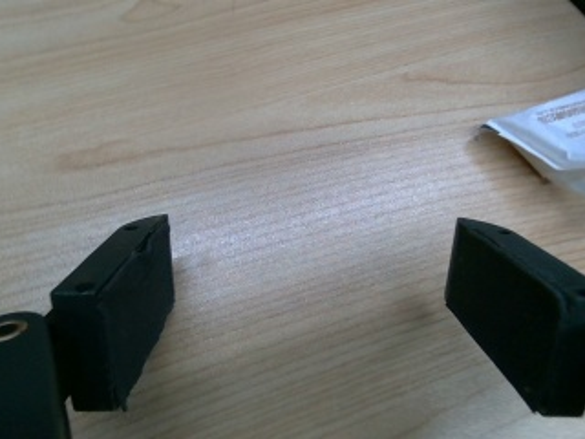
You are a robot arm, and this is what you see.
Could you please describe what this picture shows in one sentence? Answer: The picture shows a light wood-grain surface with two black gripper fingers in the foreground and a white packet with printing on it at the right edge.
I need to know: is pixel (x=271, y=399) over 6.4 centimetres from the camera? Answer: yes
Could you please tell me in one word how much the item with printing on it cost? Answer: Unknown.
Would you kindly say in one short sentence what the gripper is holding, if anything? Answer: The gripper is not holding anything.
